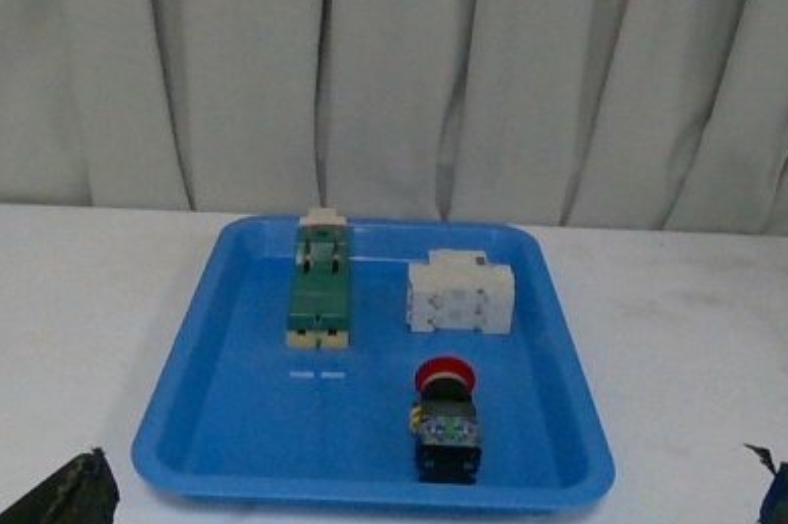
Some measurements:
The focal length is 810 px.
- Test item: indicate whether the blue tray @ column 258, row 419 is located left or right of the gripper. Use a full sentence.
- The lateral correction needed for the blue tray @ column 258, row 419 is to the left.
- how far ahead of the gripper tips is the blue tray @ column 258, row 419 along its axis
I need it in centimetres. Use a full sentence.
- Projected onto the approach axis, the distance from the fingertips to the blue tray @ column 258, row 419 comes to 32.3 cm.
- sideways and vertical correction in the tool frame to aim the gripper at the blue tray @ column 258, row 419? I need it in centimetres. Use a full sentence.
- Aligning the claw with the blue tray @ column 258, row 419 in the gripper frame takes 6.9 cm to the left and 25.5 cm down.
